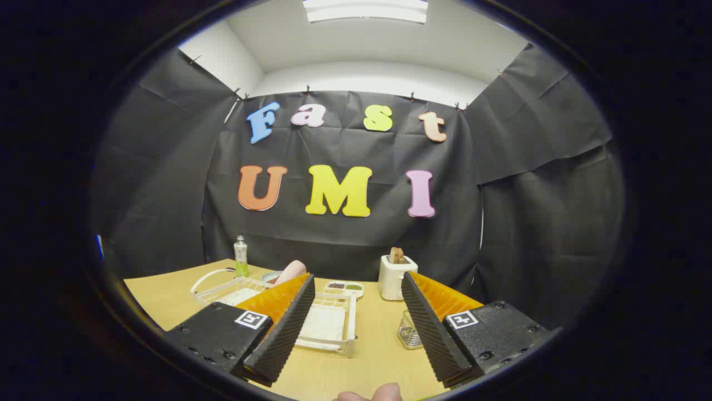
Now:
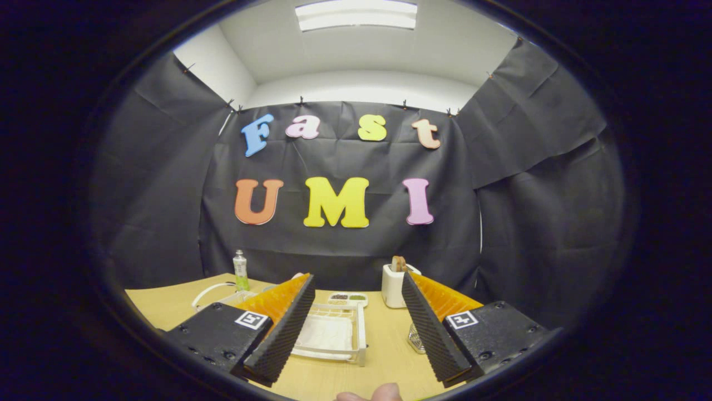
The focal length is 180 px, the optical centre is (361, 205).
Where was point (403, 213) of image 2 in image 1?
[405, 204]
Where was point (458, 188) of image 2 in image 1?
[462, 183]
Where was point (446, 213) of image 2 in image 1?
[448, 207]
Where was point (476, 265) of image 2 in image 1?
[475, 261]
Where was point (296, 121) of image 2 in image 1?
[302, 109]
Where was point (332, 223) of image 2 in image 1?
[334, 211]
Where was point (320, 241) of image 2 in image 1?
[321, 229]
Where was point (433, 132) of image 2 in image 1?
[439, 125]
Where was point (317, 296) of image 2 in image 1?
[315, 283]
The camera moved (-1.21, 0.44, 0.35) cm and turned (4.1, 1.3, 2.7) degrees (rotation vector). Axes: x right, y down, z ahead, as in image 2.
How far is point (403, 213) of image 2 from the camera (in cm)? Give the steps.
In image 1: (405, 204)
Lens distortion: small
With the camera's turn undone = (405, 204) rotated by (-4.1, -1.3, -2.7) degrees = (401, 215)
Shift in x = 401 - 403 = -2 px, too small to triangulate
Depth by eye: about 92.6 cm
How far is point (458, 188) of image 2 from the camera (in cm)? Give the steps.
In image 1: (462, 183)
Lens distortion: too large to triangulate
Depth by eye: about 95.6 cm
